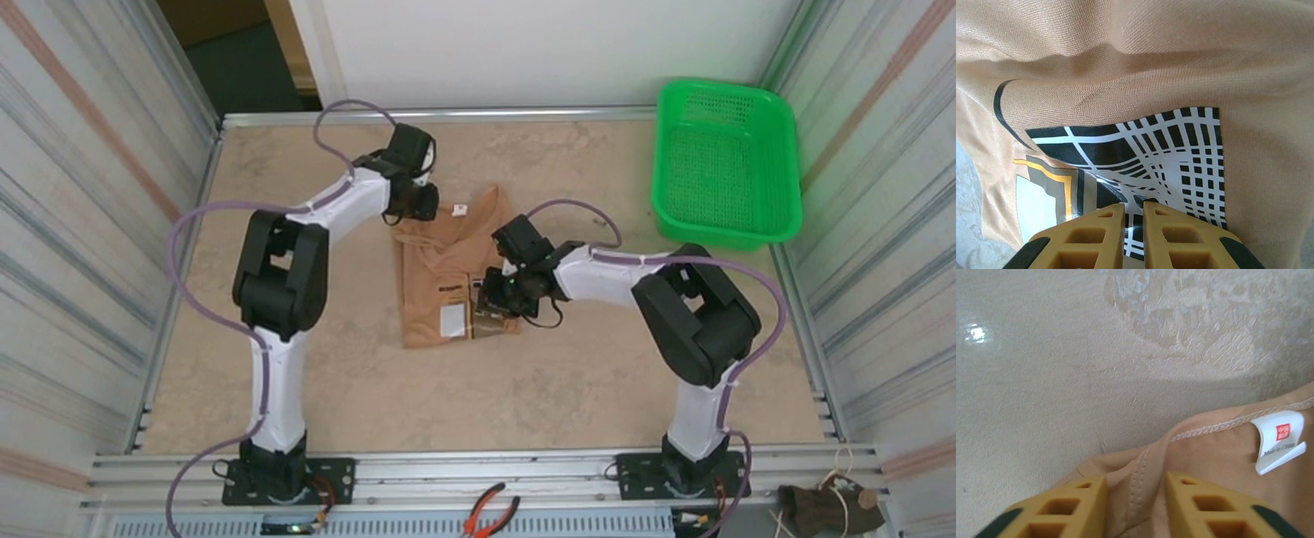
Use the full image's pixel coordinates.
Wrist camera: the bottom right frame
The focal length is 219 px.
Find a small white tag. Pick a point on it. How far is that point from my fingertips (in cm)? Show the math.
Where the fingertips would meet: pixel (1134, 481), depth ≈ 9.4 cm
Small white tag: pixel (1278, 443), depth ≈ 10.5 cm
Ahead = object depth - fingertip depth = 10.5 - 9.4 = 1.1 cm
Right of the fingertips ≈ 7.0 cm
Down from the fingertips ≈ -1.4 cm
Distance = √(ahead² + right² + down²) = √(1.1² + 7.0² + (-1.4)²) = 7.2 cm
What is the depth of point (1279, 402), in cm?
11.5
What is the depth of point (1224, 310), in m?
0.14
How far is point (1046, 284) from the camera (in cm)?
13.9
